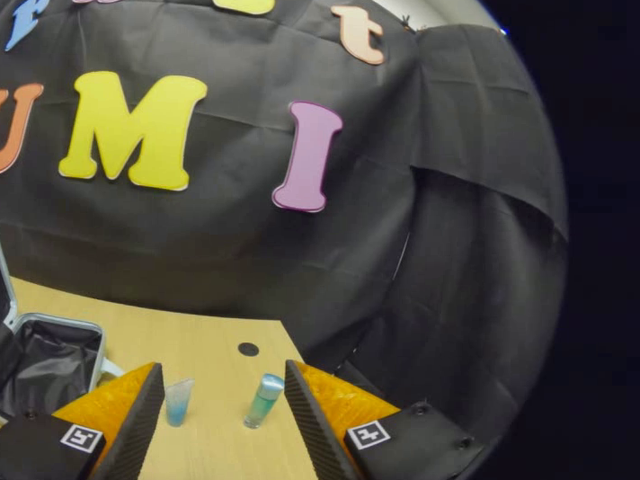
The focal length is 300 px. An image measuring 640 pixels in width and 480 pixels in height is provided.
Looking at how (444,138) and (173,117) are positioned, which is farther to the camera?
(444,138)

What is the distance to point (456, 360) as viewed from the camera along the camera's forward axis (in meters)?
0.826

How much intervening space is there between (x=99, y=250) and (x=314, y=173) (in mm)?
630

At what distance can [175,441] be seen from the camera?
1.115 ft

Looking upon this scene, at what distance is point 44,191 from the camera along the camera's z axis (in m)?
0.512

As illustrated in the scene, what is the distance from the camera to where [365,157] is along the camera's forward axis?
2.957ft

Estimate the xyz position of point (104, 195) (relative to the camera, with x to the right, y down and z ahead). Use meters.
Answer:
(-0.522, -0.142, 0.588)

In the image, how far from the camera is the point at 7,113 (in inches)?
15.51

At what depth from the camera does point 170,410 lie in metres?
0.348

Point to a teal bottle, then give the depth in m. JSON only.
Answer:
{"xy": [264, 399], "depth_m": 0.403}

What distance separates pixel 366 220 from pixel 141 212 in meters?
0.675

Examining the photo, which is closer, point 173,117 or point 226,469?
point 226,469

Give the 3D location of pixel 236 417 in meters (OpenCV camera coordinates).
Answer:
(-0.131, 0.388, 0.459)

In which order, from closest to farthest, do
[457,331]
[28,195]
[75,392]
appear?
[75,392], [28,195], [457,331]

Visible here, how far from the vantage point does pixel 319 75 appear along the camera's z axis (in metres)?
0.748

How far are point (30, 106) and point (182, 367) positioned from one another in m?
0.901

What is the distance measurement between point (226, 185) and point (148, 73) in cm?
41.0

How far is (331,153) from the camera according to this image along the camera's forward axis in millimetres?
812
